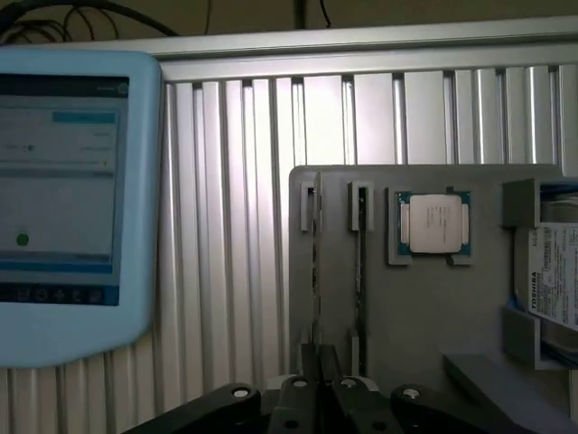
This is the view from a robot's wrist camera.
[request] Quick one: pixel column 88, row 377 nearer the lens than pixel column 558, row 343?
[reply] nope
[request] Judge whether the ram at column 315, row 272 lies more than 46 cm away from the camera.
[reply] nope
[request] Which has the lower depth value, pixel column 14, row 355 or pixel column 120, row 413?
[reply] From the camera's viewpoint, the closer of pixel column 14, row 355 and pixel column 120, row 413 is pixel column 14, row 355.
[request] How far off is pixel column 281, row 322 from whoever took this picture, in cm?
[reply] The range from the camera to pixel column 281, row 322 is 28.1 cm.
